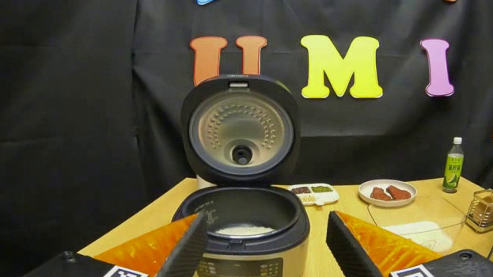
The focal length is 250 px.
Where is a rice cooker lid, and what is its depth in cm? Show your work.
Position in the image: (240, 108)
Endpoints: (183, 131), (299, 128)
Size in pixels = sqrt((299 - 183)**2 + (131 - 128)**2) = 116 px
Real size ~ 21.4 cm
Distance = focal length * real size / size in pixels = 250 * 21.4 / 116 = 46.1 cm
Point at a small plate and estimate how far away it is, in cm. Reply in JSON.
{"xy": [381, 183], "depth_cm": 80.7}
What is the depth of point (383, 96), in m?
1.01
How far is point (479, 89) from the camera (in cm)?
93.5
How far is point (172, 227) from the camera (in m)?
0.12
